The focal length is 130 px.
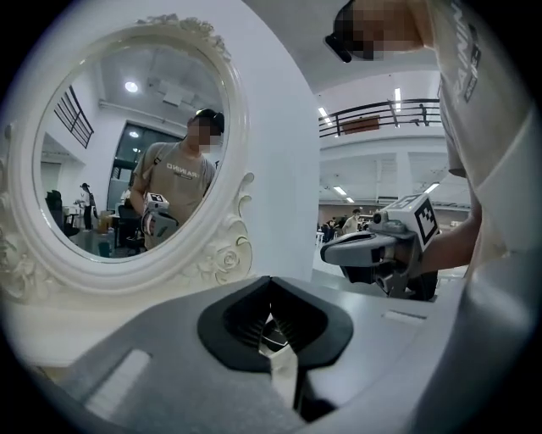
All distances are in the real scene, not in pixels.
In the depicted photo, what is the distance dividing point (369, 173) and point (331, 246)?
410.6cm

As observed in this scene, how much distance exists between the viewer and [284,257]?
0.530 m

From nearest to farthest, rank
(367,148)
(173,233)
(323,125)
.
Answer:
(173,233) → (367,148) → (323,125)

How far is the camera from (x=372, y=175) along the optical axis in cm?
311.0

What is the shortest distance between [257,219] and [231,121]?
295 millimetres

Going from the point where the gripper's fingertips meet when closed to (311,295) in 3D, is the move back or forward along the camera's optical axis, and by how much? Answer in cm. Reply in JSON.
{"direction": "back", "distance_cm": 3.9}

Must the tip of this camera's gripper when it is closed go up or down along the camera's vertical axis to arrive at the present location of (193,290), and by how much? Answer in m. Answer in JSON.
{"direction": "down", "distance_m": 0.121}

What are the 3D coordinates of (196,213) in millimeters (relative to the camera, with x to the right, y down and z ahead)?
(-166, -4, 260)

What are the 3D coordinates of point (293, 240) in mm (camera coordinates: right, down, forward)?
(103, 117, 577)

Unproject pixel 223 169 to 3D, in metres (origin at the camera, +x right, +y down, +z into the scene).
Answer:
(-0.116, -0.114, 0.296)

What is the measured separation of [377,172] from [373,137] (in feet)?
4.605

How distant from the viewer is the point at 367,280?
17.5 centimetres

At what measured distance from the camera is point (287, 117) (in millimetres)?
497

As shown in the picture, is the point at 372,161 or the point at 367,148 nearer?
the point at 367,148

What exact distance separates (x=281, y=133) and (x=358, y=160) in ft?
9.388

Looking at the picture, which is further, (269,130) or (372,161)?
(372,161)

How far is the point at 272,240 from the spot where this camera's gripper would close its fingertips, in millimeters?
348

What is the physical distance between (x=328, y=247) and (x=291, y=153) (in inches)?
18.96

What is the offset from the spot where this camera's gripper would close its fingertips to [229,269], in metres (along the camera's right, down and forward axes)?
(-0.110, 0.083, 0.185)

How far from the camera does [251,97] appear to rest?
329 mm

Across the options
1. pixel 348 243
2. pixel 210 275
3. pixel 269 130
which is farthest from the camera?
pixel 269 130

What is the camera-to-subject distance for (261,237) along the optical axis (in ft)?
1.342

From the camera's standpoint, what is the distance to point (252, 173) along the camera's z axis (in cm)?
33.2

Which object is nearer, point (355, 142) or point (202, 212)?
point (202, 212)

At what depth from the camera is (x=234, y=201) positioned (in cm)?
31.2

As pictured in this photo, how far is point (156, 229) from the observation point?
0.207m

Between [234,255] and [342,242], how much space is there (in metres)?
0.245
